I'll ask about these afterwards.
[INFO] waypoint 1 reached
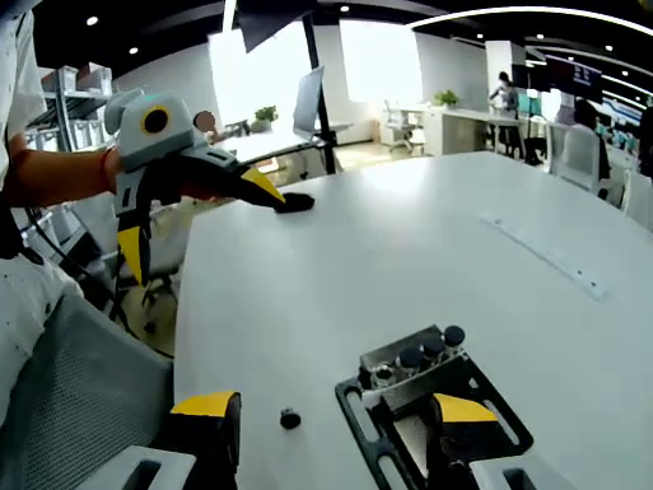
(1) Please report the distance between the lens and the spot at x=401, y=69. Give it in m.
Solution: Estimated at 4.126 m.
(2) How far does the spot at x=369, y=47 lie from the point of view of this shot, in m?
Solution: Maybe 3.821 m.
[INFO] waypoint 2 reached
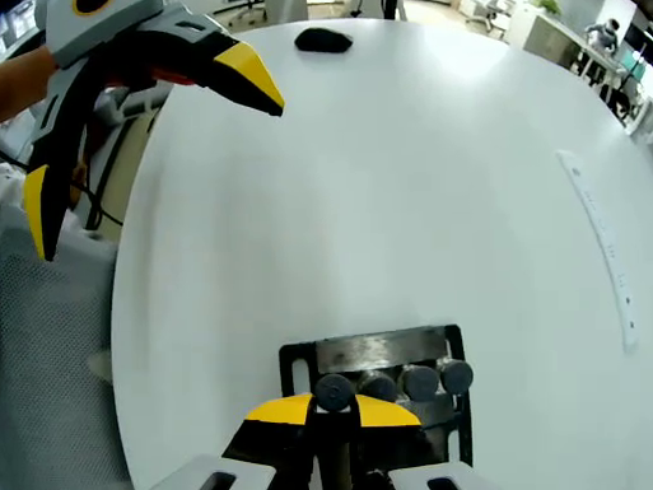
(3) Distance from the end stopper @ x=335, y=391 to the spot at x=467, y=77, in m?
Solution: Straight line: 0.485 m.
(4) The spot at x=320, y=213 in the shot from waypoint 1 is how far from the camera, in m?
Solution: The depth is 0.582 m.
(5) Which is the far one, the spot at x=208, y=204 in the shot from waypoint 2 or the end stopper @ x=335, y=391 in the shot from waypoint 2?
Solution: Probably the spot at x=208, y=204 in the shot from waypoint 2.
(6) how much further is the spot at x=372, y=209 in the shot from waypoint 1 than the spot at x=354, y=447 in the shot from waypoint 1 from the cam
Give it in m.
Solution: It's 0.387 m farther away.
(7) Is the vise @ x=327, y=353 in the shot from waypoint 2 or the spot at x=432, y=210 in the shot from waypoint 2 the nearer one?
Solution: The vise @ x=327, y=353 in the shot from waypoint 2 is closer to the camera.
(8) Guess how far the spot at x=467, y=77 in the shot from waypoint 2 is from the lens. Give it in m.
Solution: It's about 0.345 m away.
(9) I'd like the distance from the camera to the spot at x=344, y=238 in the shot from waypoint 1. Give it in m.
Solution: It's 0.478 m away.
